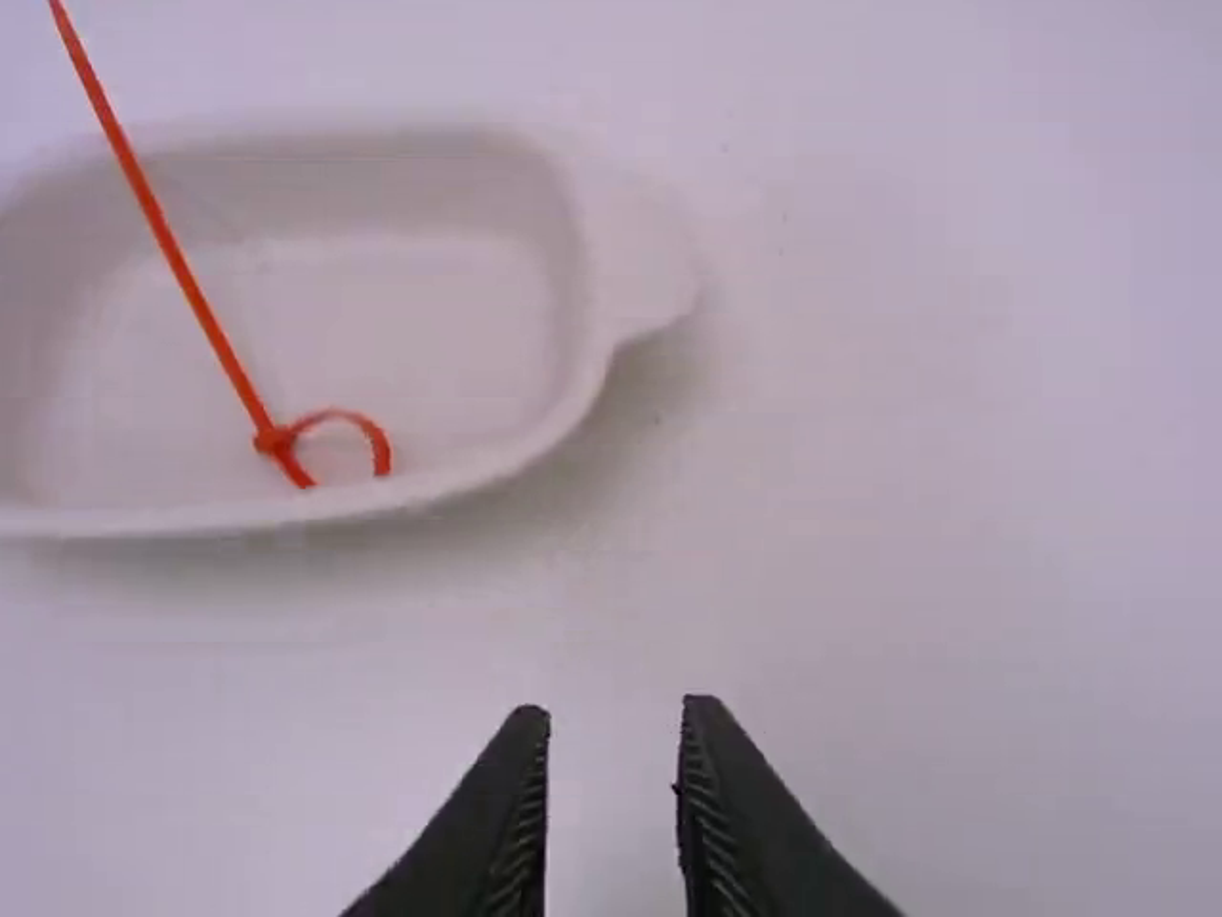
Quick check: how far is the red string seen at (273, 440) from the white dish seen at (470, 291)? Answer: 3.1 inches.
